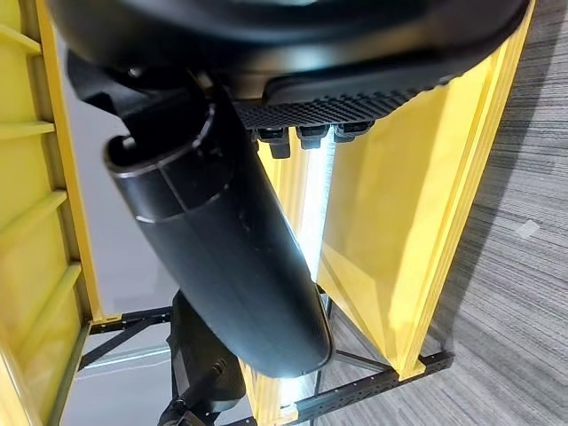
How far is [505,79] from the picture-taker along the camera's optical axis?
1.529 ft

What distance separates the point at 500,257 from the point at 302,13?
758mm

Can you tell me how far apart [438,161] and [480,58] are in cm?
56.7

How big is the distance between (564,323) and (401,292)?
29.3cm

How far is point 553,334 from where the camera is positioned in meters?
0.52

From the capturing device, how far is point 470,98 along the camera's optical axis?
0.48 metres

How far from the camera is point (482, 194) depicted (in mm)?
634

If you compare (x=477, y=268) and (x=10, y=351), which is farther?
(x=477, y=268)

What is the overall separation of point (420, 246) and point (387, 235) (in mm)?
98

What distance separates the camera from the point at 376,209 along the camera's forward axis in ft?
2.34

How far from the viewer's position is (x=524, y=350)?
57.3cm

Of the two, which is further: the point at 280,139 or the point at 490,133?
the point at 490,133

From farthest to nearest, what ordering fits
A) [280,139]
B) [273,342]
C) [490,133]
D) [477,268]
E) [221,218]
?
1. [477,268]
2. [490,133]
3. [280,139]
4. [273,342]
5. [221,218]

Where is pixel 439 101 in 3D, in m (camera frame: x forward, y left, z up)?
(0.536, -0.314, 0.238)

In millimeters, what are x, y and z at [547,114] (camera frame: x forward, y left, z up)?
(511, -511, 206)

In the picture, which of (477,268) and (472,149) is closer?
(472,149)

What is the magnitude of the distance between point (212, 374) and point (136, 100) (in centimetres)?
50.4

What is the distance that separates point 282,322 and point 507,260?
2.372 feet

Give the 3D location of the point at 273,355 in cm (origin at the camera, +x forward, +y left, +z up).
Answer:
(8.5, 0.3, -4.3)

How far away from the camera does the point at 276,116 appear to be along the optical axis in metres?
0.08

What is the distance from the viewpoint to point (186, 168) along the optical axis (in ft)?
0.18

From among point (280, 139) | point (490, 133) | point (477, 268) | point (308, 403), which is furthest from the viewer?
point (477, 268)

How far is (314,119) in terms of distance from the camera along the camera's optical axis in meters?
0.09
